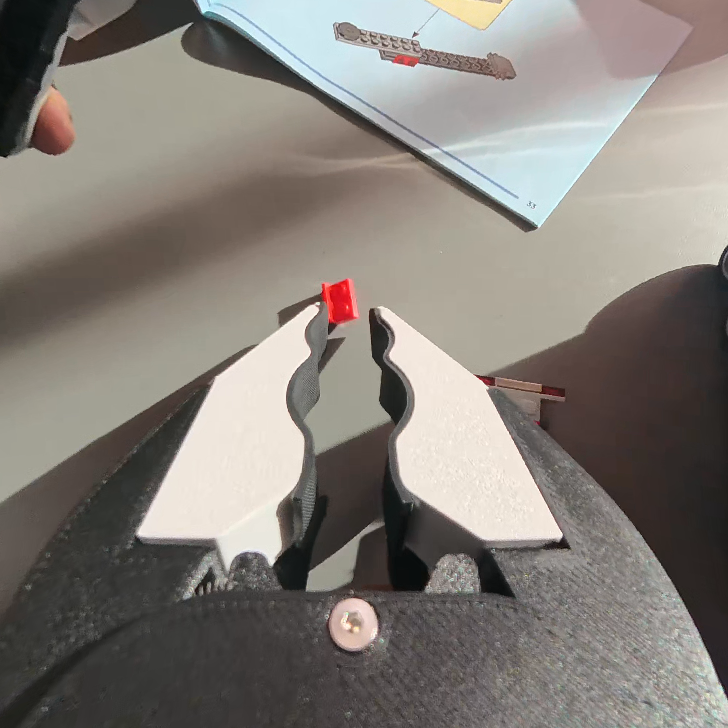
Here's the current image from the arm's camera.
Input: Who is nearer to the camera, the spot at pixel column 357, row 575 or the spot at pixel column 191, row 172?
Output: The spot at pixel column 357, row 575 is closer to the camera.
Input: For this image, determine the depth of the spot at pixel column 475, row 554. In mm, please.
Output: Around 66 millimetres.
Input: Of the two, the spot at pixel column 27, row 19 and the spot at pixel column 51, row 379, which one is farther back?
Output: My answer is the spot at pixel column 51, row 379.
